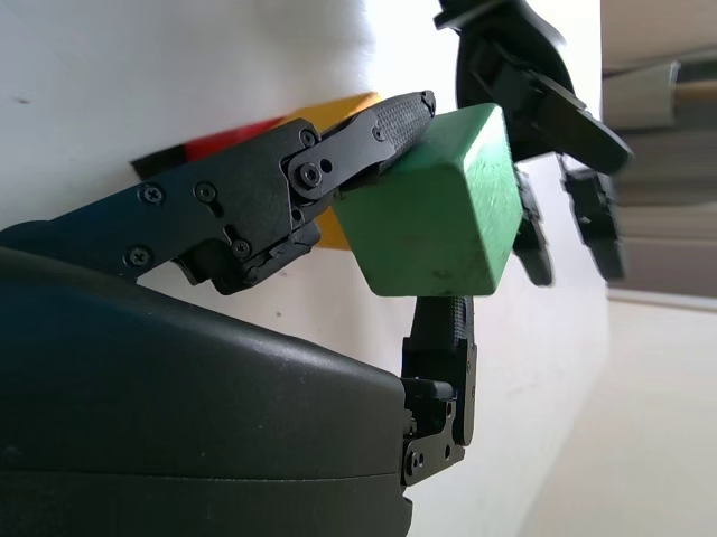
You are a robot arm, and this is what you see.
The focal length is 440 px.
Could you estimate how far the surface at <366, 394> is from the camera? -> Roughly 85 mm
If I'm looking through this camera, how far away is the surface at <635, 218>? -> Roughly 1027 mm
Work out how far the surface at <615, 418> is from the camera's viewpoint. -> Roughly 668 mm
